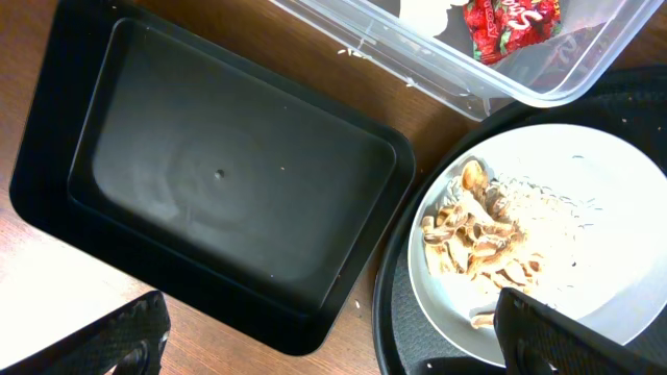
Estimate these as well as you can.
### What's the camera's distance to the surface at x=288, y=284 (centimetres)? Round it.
approximately 29 cm

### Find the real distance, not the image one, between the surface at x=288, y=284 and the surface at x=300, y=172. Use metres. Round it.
approximately 0.10 m

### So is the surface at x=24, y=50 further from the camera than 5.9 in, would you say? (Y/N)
Y

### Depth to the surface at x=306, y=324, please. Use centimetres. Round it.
approximately 29 cm

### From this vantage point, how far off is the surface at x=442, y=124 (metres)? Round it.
approximately 0.26 m

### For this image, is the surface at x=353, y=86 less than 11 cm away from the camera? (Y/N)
N

